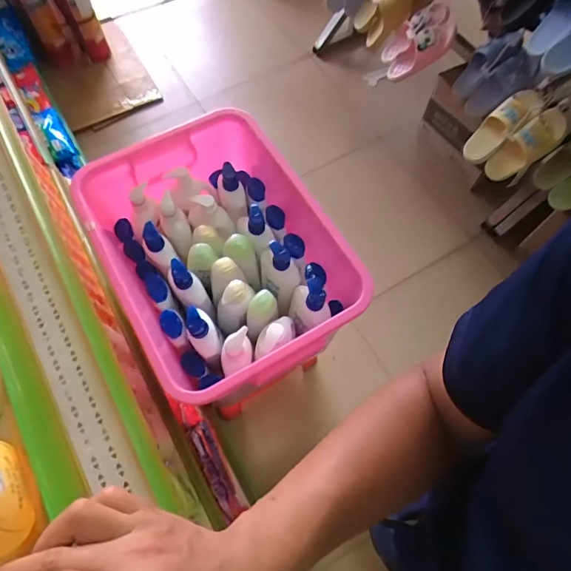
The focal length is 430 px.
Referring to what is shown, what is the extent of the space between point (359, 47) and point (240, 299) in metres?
1.552

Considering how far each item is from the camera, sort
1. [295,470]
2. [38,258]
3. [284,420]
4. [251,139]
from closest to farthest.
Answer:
[295,470] < [38,258] < [251,139] < [284,420]

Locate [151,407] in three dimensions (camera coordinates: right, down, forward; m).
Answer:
(-0.267, 0.244, 0.858)

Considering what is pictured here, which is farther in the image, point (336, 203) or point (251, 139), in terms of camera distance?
point (336, 203)

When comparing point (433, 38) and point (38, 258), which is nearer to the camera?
point (38, 258)

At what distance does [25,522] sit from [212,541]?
0.115 meters

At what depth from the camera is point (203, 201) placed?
89.6cm

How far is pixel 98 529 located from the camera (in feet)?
0.808

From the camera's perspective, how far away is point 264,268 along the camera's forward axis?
3.039 feet

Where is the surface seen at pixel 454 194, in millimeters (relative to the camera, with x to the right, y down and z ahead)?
(678, -367, 1719)

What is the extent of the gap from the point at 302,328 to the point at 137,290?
0.338 meters

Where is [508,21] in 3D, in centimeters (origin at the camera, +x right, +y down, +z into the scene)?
(51.4, -60.8, 98.8)

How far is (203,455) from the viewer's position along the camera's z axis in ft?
3.774

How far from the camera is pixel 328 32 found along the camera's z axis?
179.9cm

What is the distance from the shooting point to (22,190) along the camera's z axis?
0.739m

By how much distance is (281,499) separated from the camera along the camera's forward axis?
1.040 feet

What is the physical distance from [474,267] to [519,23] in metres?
0.744

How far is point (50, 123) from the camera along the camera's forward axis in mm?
1647

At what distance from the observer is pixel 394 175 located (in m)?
1.759

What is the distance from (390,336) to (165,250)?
964 mm

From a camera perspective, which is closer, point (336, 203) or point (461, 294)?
point (461, 294)

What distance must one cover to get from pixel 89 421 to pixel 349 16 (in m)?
1.656

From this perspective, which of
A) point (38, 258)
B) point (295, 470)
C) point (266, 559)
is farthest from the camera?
point (38, 258)
